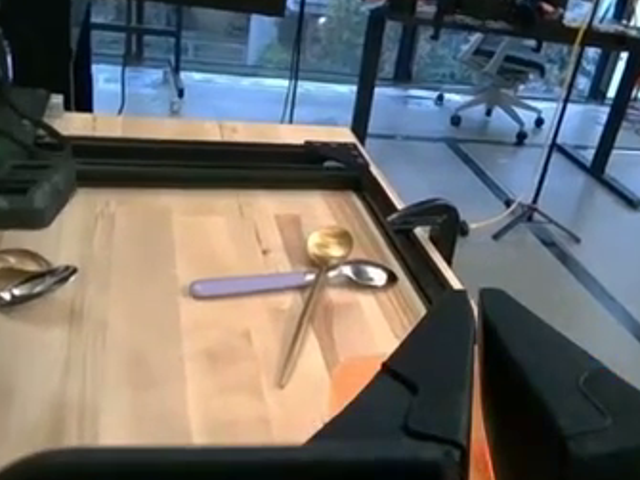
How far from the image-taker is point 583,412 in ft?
0.200

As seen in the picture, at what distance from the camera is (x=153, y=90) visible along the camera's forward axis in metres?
3.249

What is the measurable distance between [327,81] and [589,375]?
371.3 centimetres

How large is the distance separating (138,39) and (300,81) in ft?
2.928

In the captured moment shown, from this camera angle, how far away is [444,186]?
2.785 m

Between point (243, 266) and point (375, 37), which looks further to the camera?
point (375, 37)

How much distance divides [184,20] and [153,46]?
22.1 cm

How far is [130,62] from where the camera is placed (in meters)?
3.514

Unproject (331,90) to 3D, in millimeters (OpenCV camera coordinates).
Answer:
(74, -870, 3612)

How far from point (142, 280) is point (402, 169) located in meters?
2.490

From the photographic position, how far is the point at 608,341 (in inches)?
76.53

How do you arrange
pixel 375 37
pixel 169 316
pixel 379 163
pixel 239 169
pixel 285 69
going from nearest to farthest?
1. pixel 169 316
2. pixel 239 169
3. pixel 375 37
4. pixel 379 163
5. pixel 285 69

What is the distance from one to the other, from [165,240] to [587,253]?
2.270 meters

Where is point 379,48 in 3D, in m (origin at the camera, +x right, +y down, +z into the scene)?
(0.245, -0.784, 2.504)

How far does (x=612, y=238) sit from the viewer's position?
259.1cm

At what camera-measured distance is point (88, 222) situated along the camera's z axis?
0.547 metres

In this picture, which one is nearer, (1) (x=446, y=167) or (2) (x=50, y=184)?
(2) (x=50, y=184)

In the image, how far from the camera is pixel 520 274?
2248 millimetres

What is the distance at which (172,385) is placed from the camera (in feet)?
1.309

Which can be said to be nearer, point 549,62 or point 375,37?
point 375,37

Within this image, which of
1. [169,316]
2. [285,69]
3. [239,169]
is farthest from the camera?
[285,69]

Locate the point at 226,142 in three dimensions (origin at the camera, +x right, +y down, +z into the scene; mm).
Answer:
(-99, -107, 694)

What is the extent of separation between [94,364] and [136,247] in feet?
0.449
